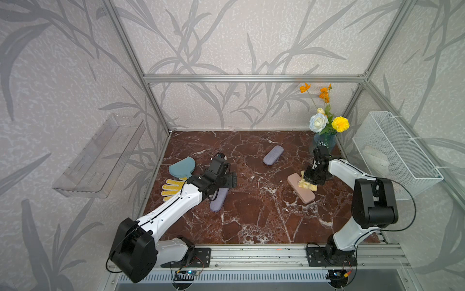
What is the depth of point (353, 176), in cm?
55.0
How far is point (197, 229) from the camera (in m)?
0.832
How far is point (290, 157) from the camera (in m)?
1.091
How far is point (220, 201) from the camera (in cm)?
87.7
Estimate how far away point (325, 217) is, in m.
0.864
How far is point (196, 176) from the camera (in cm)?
59.9
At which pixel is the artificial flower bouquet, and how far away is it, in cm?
(336, 125), 84.1 cm
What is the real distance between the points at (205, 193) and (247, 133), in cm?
70.6
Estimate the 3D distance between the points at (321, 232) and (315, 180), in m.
0.241
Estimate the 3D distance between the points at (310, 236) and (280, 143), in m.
0.563
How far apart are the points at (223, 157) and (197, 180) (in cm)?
21.5
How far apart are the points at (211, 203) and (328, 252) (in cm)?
53.7
